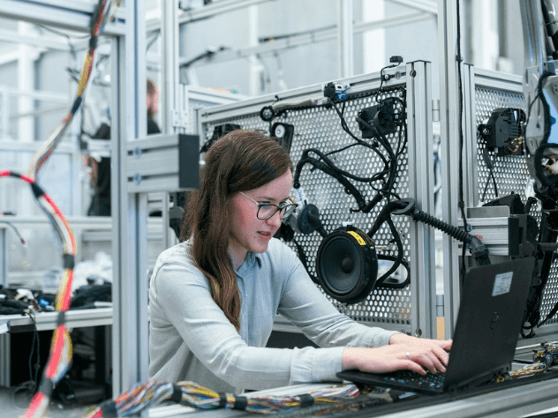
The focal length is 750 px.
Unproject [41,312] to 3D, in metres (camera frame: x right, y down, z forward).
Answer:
(-0.74, 0.32, 2.27)

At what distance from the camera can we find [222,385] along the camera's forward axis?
1341 millimetres

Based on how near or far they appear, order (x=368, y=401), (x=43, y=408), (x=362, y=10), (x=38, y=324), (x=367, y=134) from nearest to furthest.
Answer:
1. (x=43, y=408)
2. (x=368, y=401)
3. (x=367, y=134)
4. (x=38, y=324)
5. (x=362, y=10)

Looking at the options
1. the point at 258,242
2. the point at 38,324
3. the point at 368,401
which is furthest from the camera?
the point at 38,324

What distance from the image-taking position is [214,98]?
2477 mm

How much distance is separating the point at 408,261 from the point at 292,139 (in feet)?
1.48

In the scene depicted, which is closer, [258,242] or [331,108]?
[258,242]

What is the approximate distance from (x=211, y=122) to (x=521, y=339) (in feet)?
3.26

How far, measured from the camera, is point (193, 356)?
1305mm

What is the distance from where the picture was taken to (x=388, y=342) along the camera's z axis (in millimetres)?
1348

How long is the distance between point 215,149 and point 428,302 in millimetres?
548

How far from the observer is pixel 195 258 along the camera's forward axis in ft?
4.32

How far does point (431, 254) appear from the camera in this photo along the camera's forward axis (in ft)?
5.16

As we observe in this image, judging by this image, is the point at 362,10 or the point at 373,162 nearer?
the point at 373,162

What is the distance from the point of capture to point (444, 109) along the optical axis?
1544 mm

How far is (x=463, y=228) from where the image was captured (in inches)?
58.8

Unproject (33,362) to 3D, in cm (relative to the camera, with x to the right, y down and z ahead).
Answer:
(-86, 54, 258)

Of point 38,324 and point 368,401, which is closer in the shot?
point 368,401

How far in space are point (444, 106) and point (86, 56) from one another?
2.96 ft

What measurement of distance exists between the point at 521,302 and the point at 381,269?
1.75ft

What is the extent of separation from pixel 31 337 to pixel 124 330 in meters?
2.15

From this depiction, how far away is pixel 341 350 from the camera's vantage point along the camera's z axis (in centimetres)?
112

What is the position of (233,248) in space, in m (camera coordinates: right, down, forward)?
(-0.09, 0.07, 1.41)
